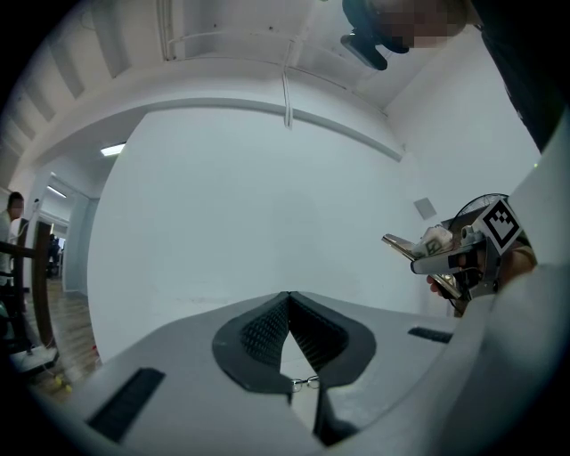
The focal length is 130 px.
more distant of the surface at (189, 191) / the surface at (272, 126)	surface at (272, 126)
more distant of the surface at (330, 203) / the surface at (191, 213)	surface at (330, 203)
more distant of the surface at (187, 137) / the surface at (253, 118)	surface at (253, 118)
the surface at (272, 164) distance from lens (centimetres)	64
